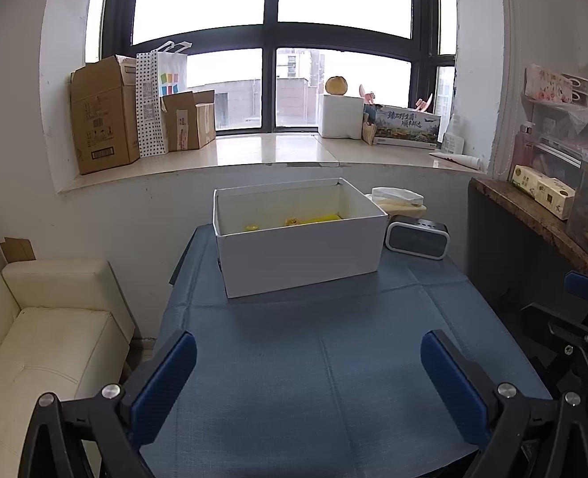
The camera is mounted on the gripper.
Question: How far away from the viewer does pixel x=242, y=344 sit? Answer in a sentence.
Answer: Pixel x=242, y=344 appears at a camera distance of 14in.

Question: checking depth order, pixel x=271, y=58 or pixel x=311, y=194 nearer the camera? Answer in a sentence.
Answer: Between pixel x=271, y=58 and pixel x=311, y=194, the one that comes first in depth is pixel x=311, y=194.

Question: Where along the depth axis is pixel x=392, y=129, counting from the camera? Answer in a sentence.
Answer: Relative to the camera, pixel x=392, y=129 sits at a depth of 38in.

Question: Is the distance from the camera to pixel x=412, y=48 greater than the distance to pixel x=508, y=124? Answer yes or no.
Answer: Yes

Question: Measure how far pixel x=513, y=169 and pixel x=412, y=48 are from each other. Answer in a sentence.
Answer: The distance from pixel x=513, y=169 to pixel x=412, y=48 is 29in.

